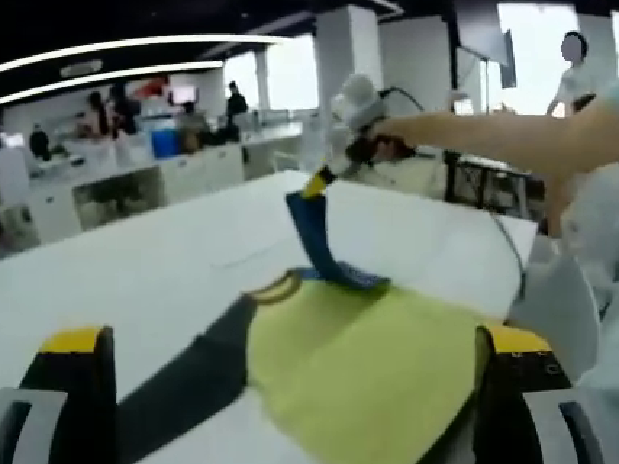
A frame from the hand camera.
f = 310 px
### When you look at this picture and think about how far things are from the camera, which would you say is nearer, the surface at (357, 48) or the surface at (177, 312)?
The surface at (177, 312)

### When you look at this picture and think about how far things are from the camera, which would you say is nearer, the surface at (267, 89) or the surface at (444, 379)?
The surface at (444, 379)

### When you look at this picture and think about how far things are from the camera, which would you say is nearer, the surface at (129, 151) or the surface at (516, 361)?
The surface at (516, 361)

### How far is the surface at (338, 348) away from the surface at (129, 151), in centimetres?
241.9 centimeters

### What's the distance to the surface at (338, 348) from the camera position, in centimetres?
45.9 centimeters

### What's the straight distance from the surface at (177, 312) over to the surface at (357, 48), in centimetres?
456.6 centimeters

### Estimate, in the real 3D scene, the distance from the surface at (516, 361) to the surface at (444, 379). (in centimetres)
36.3 centimeters

